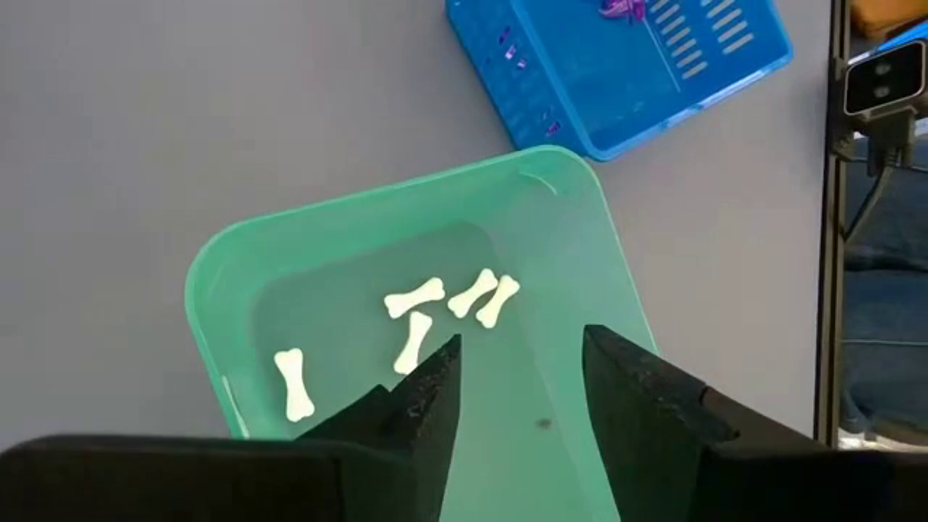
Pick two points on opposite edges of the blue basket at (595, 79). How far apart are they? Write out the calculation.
Real size ~ 13.0 cm
Opposite edges: (482, 80), (756, 80)
Apparent size = 756 - 482 = 274 px
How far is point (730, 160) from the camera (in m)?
0.300
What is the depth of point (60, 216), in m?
0.154
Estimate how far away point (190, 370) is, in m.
0.164
